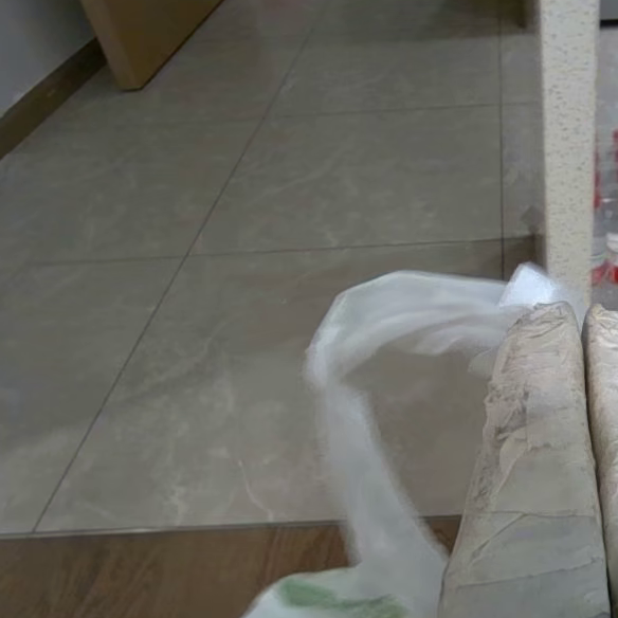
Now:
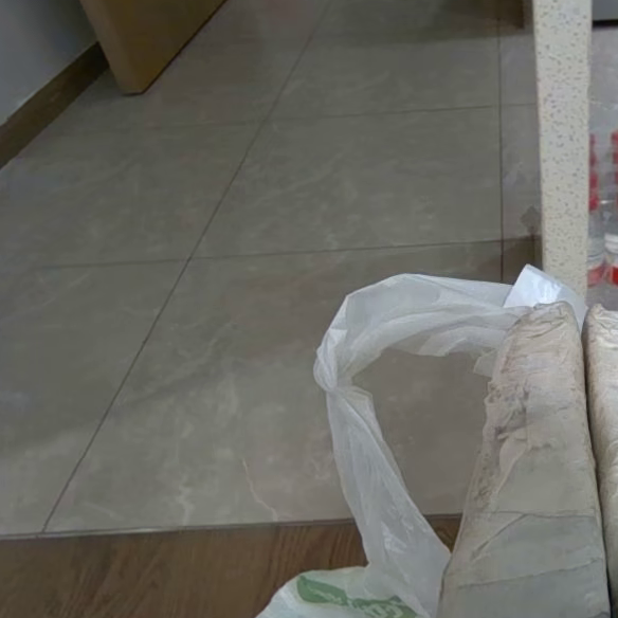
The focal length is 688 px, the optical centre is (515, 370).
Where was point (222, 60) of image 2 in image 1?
[221, 57]
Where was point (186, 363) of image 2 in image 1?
[182, 361]
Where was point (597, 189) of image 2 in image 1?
[600, 187]
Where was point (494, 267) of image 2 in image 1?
[495, 265]
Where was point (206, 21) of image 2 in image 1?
[206, 18]
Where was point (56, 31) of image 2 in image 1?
[54, 28]
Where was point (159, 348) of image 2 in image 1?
[154, 346]
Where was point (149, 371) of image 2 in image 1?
[144, 369]
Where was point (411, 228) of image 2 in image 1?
[410, 226]
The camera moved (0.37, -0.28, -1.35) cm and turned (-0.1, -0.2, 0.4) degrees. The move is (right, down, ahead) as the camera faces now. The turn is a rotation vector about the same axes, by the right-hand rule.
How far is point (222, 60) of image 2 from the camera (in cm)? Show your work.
Match in image 1: (221, 57)
Lens distortion: small
With the camera's turn undone = (221, 57) rotated by (0.1, 0.2, -0.4) degrees = (221, 58)
Parallax in y = 58 - 60 = -2 px, too small to triangulate
Depth by eye: about 209.4 cm
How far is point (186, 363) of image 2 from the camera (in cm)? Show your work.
Match in image 1: (182, 361)
Lens distortion: small
With the camera's turn undone = (182, 361) rotated by (0.1, 0.2, -0.4) degrees = (185, 362)
Parallax in x = 185 - 186 = -1 px, too small to triangulate
Depth by eye: about 111.3 cm
